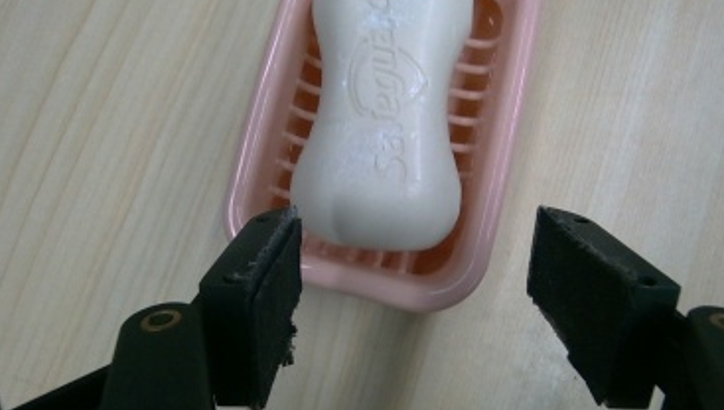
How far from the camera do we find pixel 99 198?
0.177 m

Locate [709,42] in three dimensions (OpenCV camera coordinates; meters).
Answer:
(0.135, -0.063, 0.160)

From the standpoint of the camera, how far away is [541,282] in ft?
0.310

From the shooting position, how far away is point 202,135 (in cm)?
17.6

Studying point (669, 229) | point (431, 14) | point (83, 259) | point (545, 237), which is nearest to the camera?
point (545, 237)

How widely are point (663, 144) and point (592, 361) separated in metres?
0.121

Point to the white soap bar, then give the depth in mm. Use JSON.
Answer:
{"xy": [379, 113], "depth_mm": 121}

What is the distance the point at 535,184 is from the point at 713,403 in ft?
0.375

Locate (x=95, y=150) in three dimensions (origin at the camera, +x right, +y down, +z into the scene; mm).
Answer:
(-109, -22, 179)

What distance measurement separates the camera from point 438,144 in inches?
4.81

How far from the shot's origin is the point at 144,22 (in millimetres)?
185

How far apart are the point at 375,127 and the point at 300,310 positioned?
7.9 centimetres

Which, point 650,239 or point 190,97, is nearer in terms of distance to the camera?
point 650,239

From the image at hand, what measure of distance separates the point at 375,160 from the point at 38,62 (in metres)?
0.164

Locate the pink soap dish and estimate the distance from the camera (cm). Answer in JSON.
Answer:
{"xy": [498, 160], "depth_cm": 13.0}

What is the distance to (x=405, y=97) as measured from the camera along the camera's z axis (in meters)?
0.121

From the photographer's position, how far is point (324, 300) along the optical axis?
162 mm

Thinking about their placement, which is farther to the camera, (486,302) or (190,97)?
(190,97)

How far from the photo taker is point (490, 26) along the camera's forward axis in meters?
0.148
